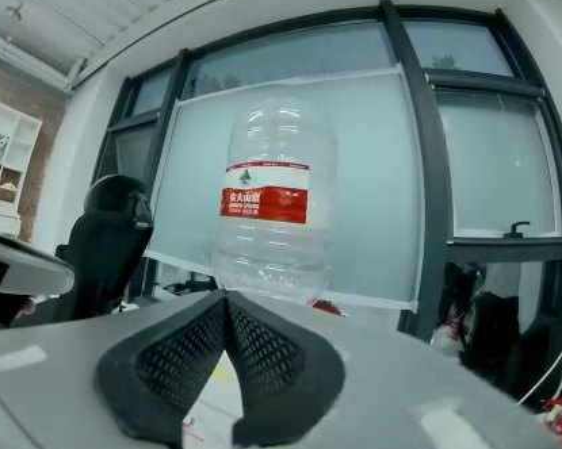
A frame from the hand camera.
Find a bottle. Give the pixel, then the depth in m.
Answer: (272, 198), 0.323 metres
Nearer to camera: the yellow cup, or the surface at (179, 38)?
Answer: Not in this picture.
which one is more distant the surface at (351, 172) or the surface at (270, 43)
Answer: surface at (270, 43)
